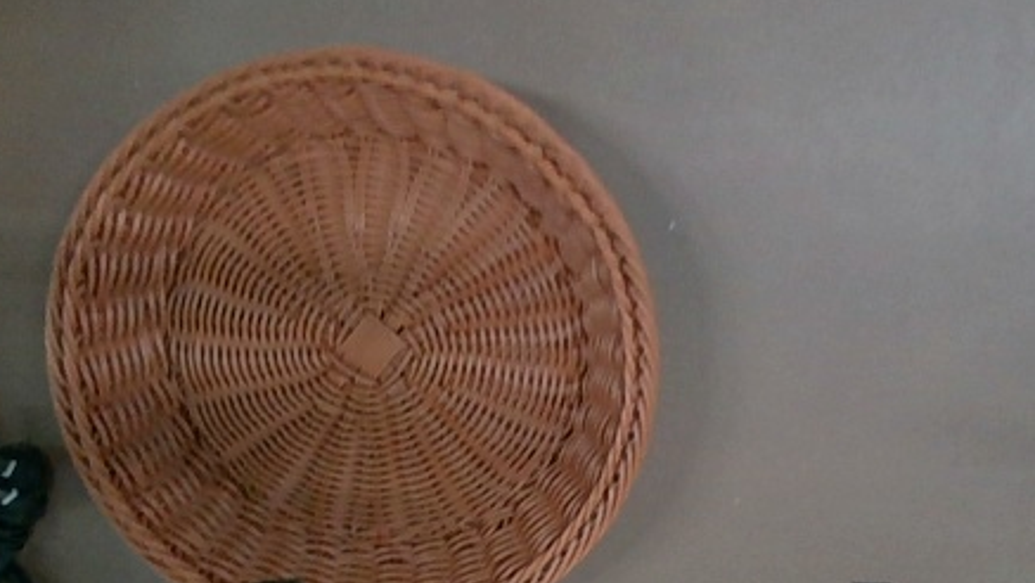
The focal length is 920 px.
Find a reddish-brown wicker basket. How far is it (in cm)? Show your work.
Location: (354, 323)
Edge pixels: (136, 130), (572, 566)
Apparent size = √((572 - 136)² + (566 - 130)²) = 617 px
Physical size ≈ 29.0 cm
Depth = focal length · physical size / apparent size = 920 · 29.0 / 617 = 43.2 cm
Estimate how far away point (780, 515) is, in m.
0.513
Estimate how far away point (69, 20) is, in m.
0.467
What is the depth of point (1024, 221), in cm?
49.1
